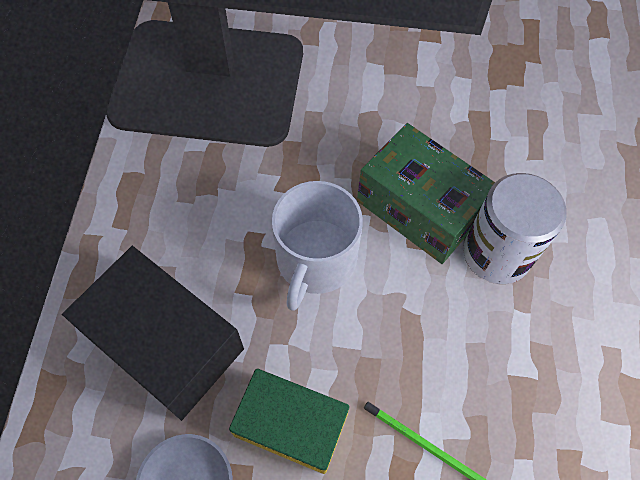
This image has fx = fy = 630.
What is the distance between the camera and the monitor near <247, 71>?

776 mm.

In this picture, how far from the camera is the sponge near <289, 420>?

570 mm.

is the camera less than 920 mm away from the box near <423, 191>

Yes.

